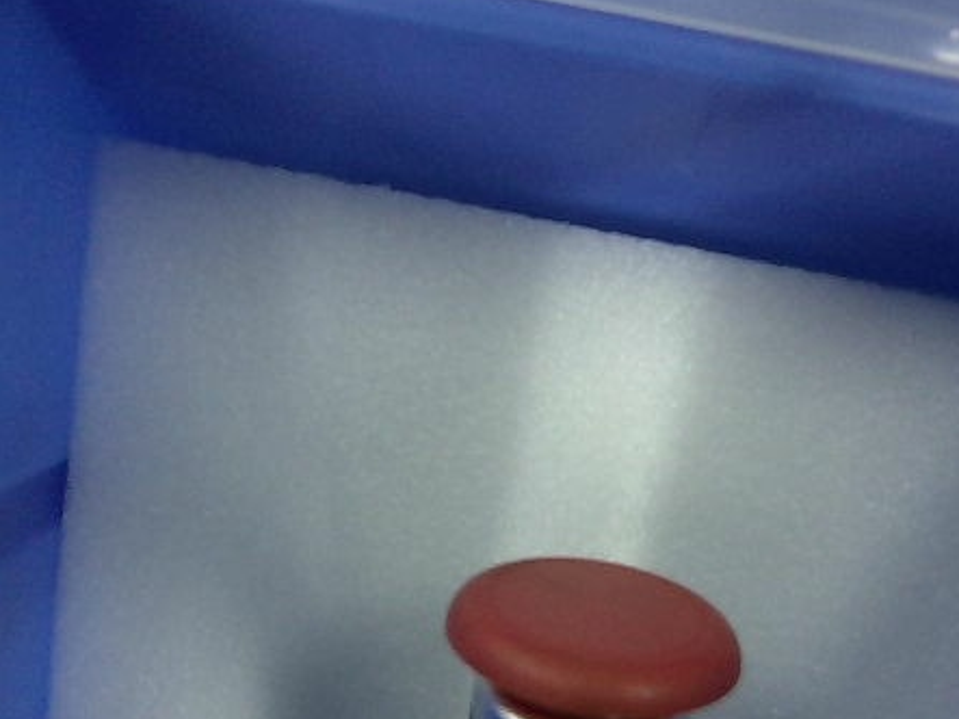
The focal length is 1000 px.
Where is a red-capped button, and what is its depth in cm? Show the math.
Location: (592, 644)
Edges: (446, 624), (739, 666)
Span in pixels = √((739 − 446)² + (666 − 624)²) = 296 px
Physical span ≈ 4.3 cm
Depth = focal length × physical span / span in pixels = 1000 × 4.3 / 296 = 14.5 cm
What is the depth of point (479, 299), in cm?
17.2
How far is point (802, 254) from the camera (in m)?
0.166
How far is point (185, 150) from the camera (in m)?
0.168
